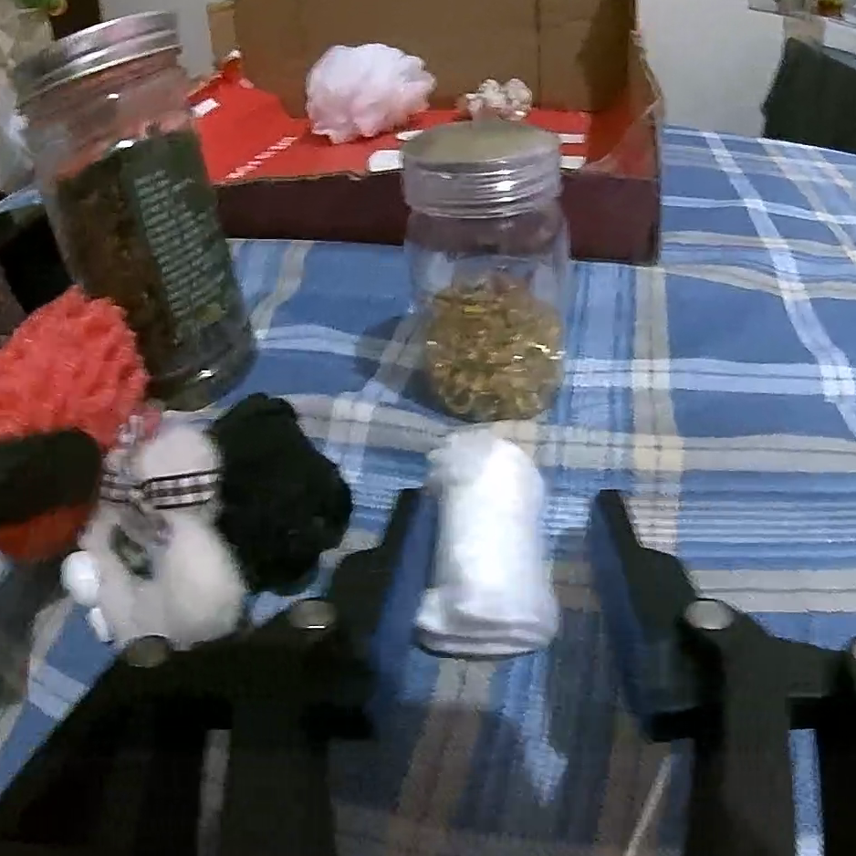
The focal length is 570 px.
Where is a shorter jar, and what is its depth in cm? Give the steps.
Position in the image: (487, 275)
Edges: (411, 271), (568, 263)
Span in the image = sqrt((568 - 411)^2 + (271 - 263)^2) = 157 px
Actual span: about 4.1 cm
Distance from the camera = focal length * actual span / span in the image = 570 * 4.1 / 157 = 14.9 cm
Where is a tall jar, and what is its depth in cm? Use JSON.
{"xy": [136, 202], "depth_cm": 12.9}
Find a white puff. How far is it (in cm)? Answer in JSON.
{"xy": [369, 88], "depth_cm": 35.6}
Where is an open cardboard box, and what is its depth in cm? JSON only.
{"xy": [437, 56], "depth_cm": 41.8}
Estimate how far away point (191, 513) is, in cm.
9.6
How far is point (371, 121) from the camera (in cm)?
37.0
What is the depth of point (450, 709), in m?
0.10
